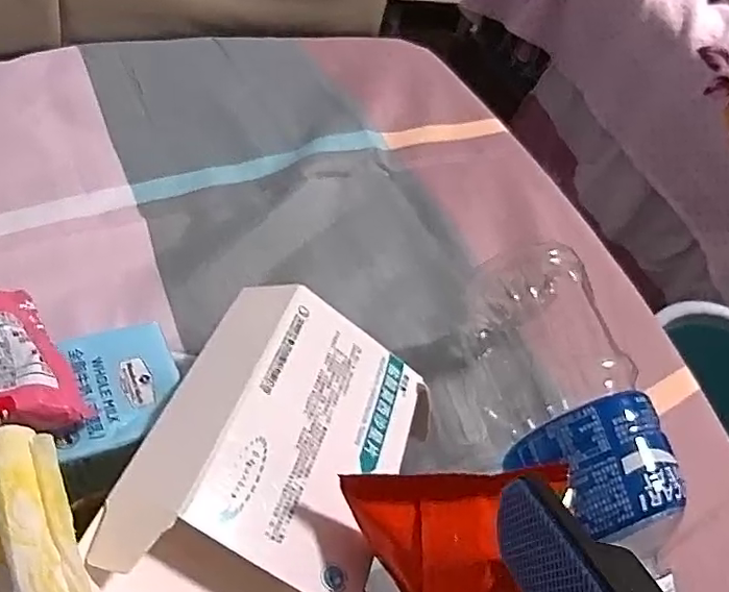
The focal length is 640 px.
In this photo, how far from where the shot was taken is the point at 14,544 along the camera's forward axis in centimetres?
12.5

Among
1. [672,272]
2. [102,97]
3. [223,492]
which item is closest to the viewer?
[223,492]

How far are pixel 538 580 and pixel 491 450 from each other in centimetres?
16.8

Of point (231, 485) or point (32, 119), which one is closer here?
point (231, 485)

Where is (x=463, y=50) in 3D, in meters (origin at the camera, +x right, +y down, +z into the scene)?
(0.175, -0.398, 0.993)

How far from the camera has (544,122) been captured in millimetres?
808

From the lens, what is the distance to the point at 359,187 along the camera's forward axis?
349 mm

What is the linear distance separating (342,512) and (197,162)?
0.721 feet

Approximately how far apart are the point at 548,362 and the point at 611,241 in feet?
1.570

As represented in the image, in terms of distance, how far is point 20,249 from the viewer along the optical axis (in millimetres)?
268

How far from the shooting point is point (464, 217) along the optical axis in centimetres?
35.5

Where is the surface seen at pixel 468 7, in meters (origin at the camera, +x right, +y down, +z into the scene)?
(0.166, -0.413, 0.860)

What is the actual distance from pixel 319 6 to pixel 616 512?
3.839 feet

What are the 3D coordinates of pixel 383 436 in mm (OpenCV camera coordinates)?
(7, 48, 216)

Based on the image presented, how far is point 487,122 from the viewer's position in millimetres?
432

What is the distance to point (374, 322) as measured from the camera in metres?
0.292

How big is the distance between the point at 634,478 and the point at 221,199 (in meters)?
0.233

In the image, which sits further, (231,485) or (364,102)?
(364,102)

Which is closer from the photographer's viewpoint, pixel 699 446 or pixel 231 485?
pixel 231 485

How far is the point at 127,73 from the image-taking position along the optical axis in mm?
376

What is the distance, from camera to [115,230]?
0.946 ft

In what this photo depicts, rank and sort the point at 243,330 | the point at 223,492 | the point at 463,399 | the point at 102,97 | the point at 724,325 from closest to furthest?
the point at 223,492
the point at 243,330
the point at 463,399
the point at 102,97
the point at 724,325

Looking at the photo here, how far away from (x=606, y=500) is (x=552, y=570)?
0.116 m
